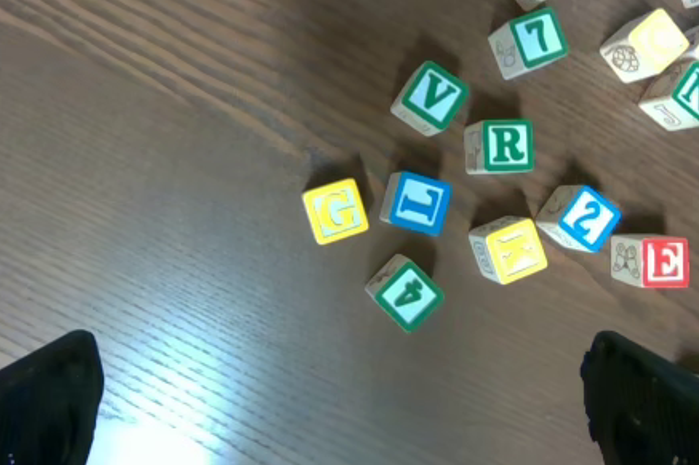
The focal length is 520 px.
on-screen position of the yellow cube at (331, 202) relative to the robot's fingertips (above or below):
above
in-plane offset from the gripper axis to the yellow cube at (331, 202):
left 0.3 cm; down 6.4 cm
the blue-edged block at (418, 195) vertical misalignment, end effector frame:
down 6.3 cm
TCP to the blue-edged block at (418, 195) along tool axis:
18.5 cm
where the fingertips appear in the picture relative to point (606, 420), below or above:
above
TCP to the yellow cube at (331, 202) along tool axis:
17.9 cm
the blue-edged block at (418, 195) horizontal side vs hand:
right
